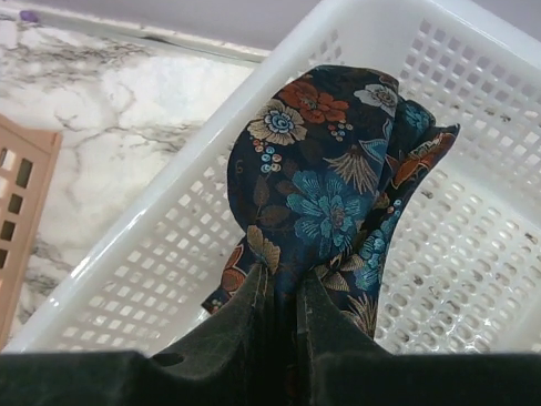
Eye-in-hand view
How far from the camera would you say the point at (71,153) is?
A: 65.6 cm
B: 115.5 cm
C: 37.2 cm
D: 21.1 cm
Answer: C
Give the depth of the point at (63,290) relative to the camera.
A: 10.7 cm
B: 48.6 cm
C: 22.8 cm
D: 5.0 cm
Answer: C
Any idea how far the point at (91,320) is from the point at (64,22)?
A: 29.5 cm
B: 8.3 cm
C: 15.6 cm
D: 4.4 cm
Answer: A
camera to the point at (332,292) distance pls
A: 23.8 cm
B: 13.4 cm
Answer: B
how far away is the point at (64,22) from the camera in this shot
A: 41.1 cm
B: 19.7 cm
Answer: A
